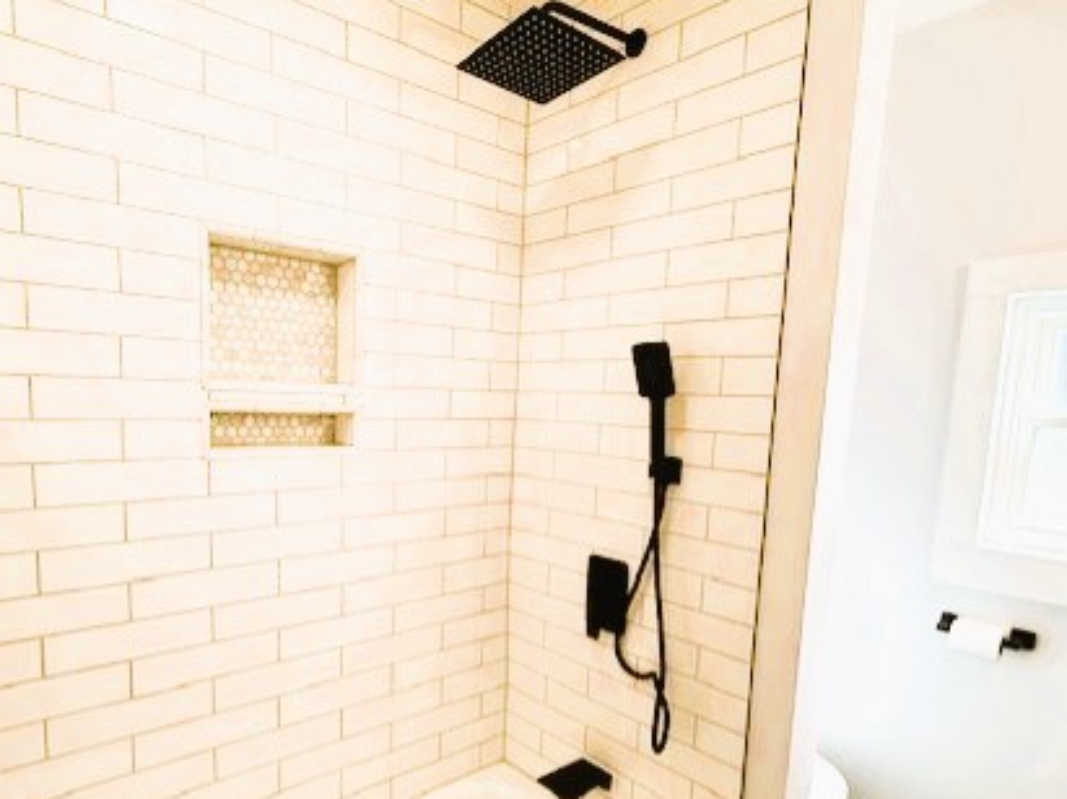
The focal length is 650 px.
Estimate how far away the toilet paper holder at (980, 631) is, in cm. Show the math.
Edges: (935, 625), (1036, 648)
Actual size ≈ 28.5 cm
Size in the image = sqrt((1036 - 935)^2 + (648 - 625)^2) = 104 px
Distance from the camera = focal length * actual size / size in the image = 650 * 28.5 / 104 = 178.1 cm
